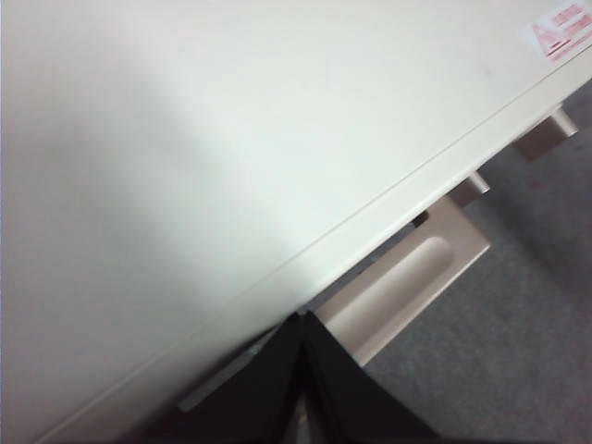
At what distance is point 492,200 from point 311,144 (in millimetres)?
344

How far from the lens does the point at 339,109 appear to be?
130mm

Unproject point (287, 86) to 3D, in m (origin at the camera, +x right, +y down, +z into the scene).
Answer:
(-0.005, -0.042, 0.128)

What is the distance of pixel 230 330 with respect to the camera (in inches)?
4.34

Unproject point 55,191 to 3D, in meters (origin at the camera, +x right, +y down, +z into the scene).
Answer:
(-0.063, -0.008, 0.108)

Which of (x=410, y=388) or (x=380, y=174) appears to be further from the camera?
(x=410, y=388)

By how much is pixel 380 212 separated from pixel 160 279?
0.214ft

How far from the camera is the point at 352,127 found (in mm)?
130

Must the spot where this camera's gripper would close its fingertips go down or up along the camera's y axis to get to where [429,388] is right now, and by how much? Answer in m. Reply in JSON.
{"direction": "down", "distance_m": 0.101}

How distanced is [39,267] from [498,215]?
1.310 feet

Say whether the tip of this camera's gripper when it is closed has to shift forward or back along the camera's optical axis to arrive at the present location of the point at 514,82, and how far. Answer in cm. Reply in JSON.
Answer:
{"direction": "forward", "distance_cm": 2.4}

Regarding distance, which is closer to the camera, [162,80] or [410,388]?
[162,80]

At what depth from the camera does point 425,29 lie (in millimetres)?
144

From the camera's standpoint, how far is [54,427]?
0.316 ft

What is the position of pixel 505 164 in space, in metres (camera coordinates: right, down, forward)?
(0.210, -0.061, 0.437)

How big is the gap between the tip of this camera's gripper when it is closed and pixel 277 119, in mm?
61

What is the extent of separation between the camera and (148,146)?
116 millimetres

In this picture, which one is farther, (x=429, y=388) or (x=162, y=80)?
(x=429, y=388)

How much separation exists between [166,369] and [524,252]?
1.262 feet

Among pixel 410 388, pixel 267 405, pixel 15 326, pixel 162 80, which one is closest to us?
pixel 267 405

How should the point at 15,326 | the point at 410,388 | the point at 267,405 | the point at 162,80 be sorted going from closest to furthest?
the point at 267,405 → the point at 15,326 → the point at 162,80 → the point at 410,388

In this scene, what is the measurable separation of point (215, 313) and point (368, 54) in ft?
0.309

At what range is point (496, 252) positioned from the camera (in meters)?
0.394

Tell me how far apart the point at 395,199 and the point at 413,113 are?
0.030 m

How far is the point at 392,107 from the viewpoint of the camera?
13.5 cm

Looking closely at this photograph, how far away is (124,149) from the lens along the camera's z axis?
11.4 cm

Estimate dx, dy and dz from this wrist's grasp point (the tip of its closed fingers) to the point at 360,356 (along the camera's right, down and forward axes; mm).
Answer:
(17, 11, 6)
